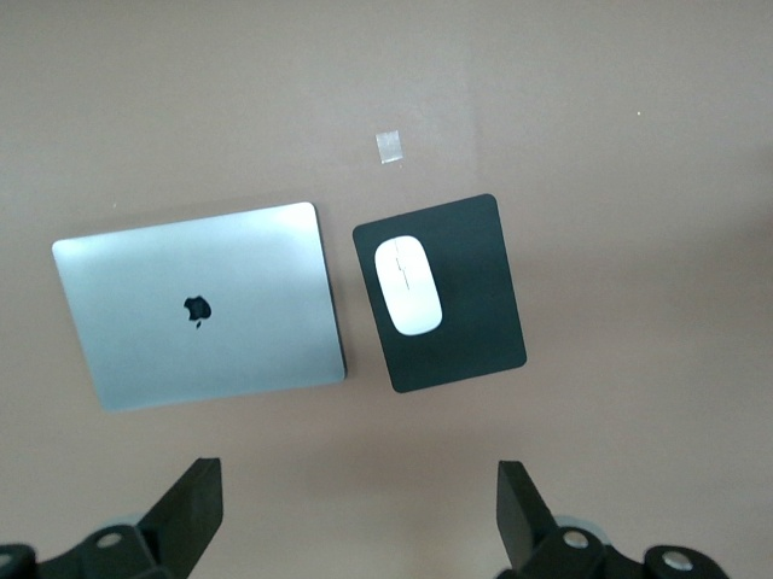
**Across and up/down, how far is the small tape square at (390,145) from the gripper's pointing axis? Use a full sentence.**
Aligning the claw with the small tape square at (390,145) in the end effector's frame takes 1.0 cm right and 19.2 cm up.

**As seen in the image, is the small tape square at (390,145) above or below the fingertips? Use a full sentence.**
In the image, the small tape square at (390,145) is above the fingertips.

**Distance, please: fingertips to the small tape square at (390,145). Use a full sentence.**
Measured at the fingertips, my distance to the small tape square at (390,145) is 40.3 cm.

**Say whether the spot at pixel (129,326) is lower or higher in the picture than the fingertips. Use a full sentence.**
In the picture, the spot at pixel (129,326) appears higher than the fingertips.

